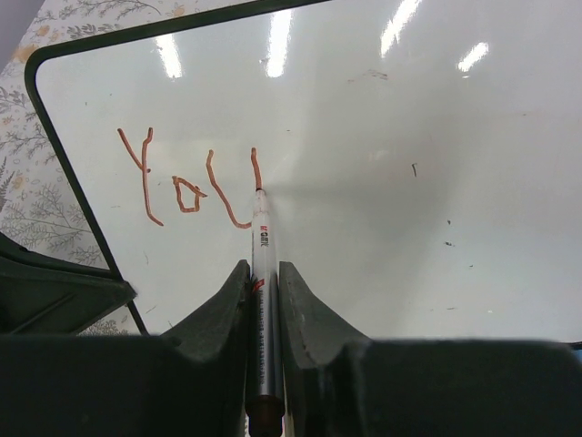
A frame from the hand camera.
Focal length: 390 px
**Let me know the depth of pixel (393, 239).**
21.3 cm.

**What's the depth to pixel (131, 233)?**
23.5 cm.

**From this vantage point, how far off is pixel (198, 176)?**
20.9 cm.

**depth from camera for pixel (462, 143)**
18.4 cm.

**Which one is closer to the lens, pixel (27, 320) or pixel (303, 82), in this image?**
Pixel (303, 82).

